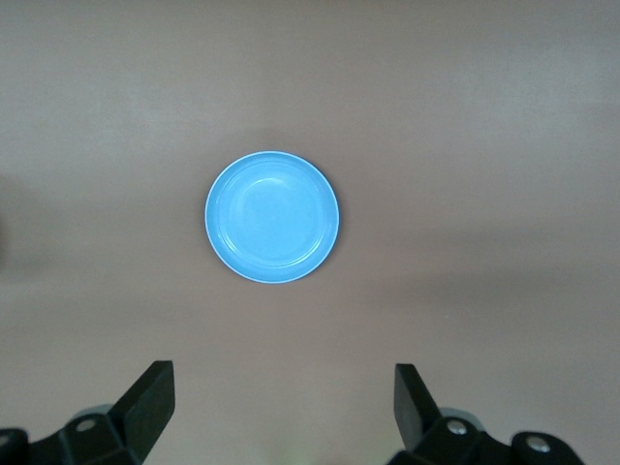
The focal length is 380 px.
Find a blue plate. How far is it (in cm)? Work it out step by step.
Location: (272, 218)
Opposite edges: (224, 170), (319, 264)
Size in pixels = √((319 - 224)² + (264 - 170)²) = 134 px
Physical size ≈ 20.1 cm
Depth = focal length × physical size / size in pixels = 380 × 20.1 / 134 = 57.0 cm
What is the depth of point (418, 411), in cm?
11.4
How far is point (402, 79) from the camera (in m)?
0.541
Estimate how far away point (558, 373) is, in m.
0.623
